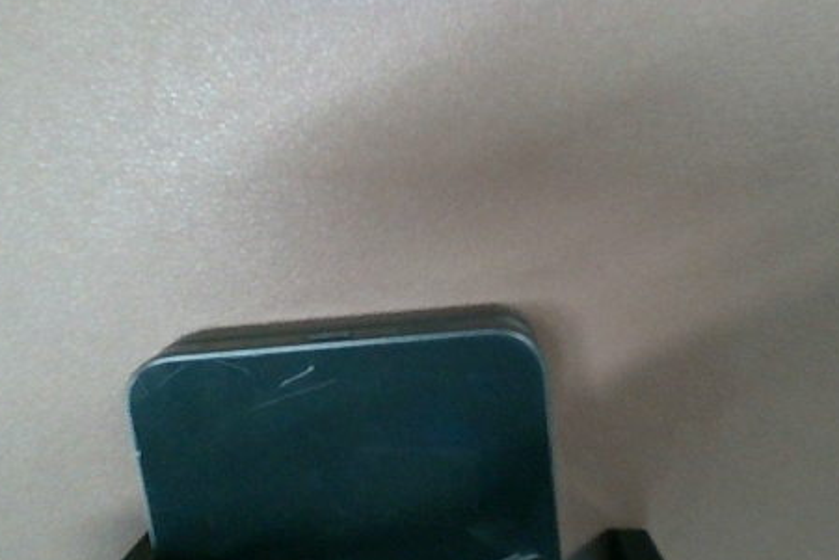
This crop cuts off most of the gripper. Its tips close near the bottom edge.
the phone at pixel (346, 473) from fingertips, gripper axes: 0.8 centimetres left, 3.2 centimetres up, 3.7 centimetres back.
